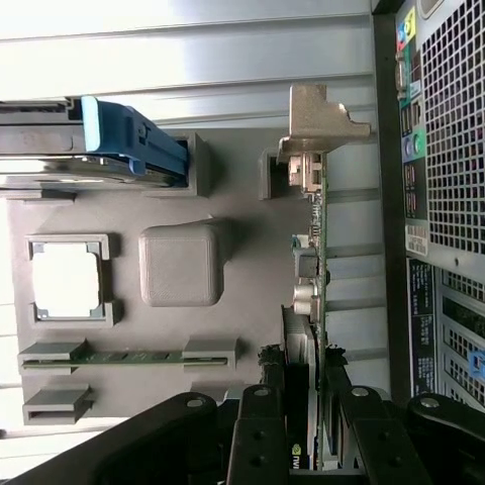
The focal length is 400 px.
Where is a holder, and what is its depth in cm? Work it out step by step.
Position in the image: (182, 265)
Endpoints: (179, 224), (183, 307)
Span in pixels = sqrt((183 - 179)^2 + (307 - 224)^2) = 83 px
Actual span: about 3.0 cm
Depth = focal length * actual span / span in pixels = 400 * 3.0 / 83 = 14.5 cm
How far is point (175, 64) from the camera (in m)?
0.273
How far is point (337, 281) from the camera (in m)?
0.291
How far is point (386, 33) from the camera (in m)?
0.255
